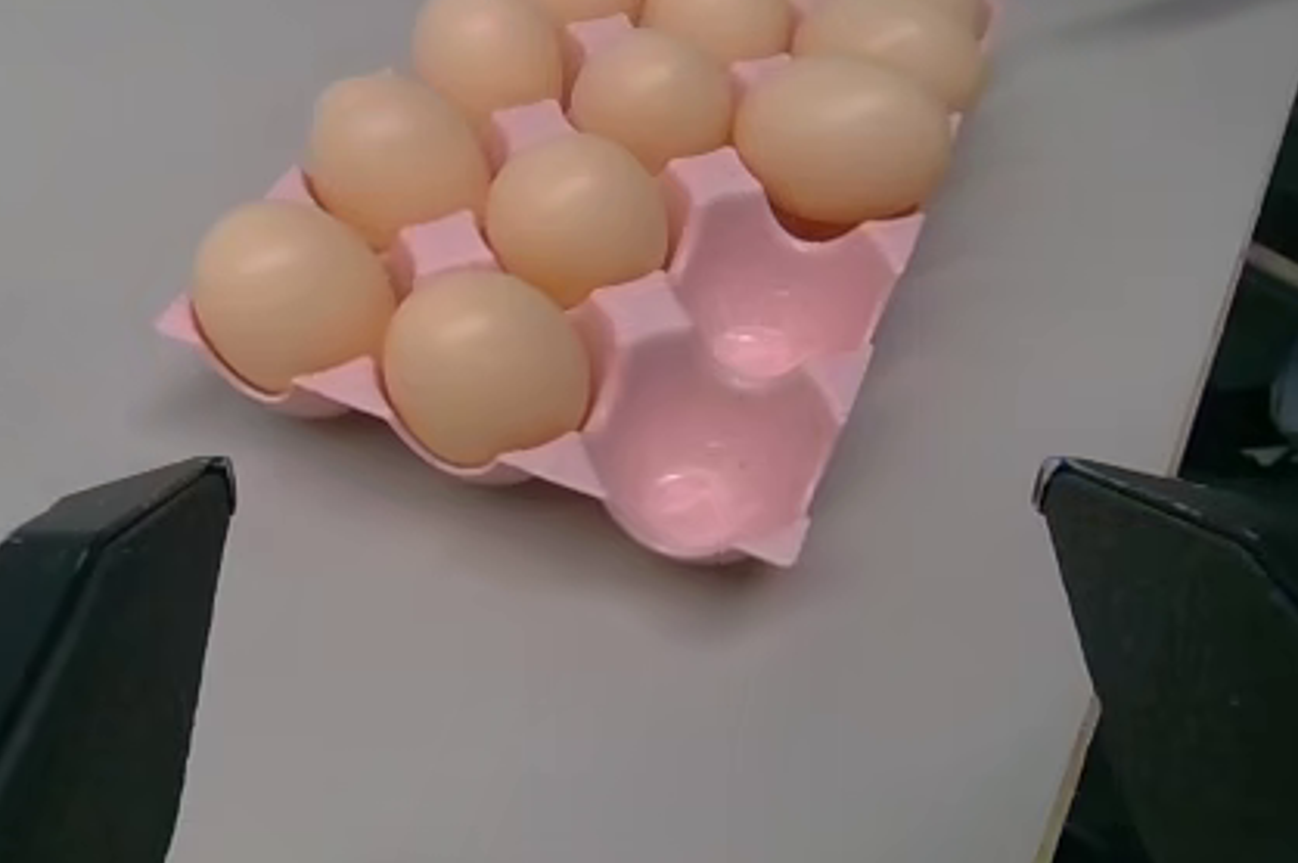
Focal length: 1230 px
Give your best guess for how wide the egg at (290,290) is.
Options: 6 cm | 4 cm
Answer:
4 cm
depth of the egg at (290,290)
Options: 33 cm | 23 cm
Answer:
23 cm
